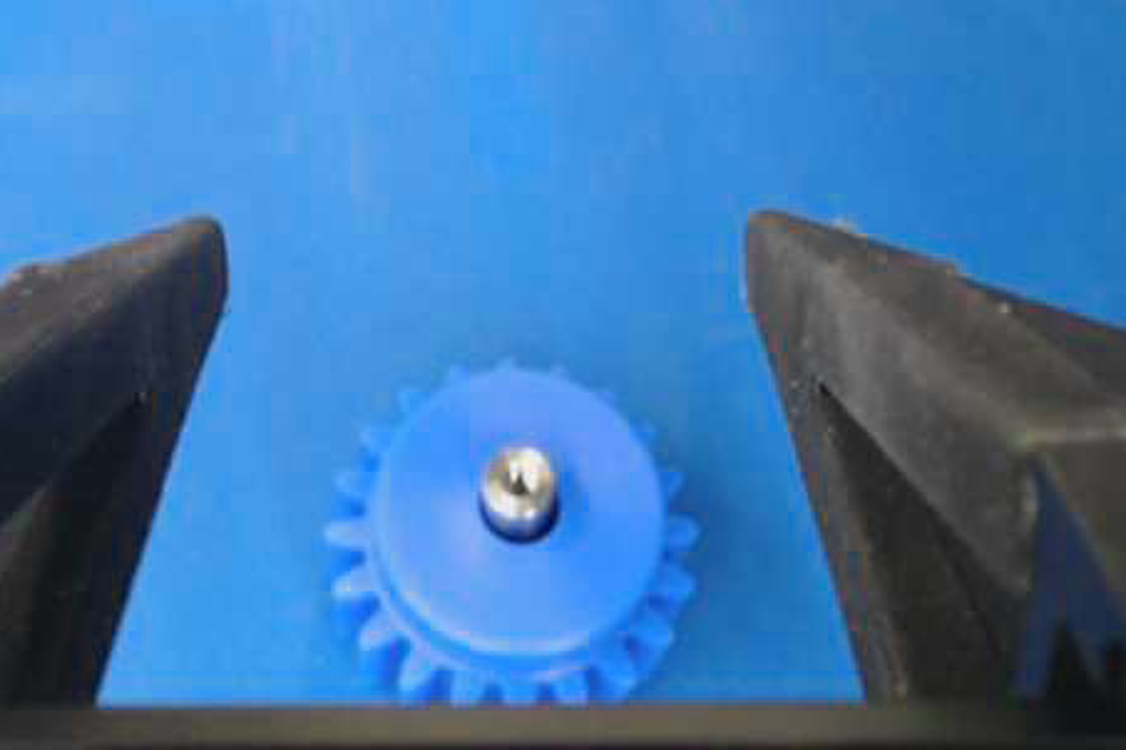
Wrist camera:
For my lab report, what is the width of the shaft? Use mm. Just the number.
12
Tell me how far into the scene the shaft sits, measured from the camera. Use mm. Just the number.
258
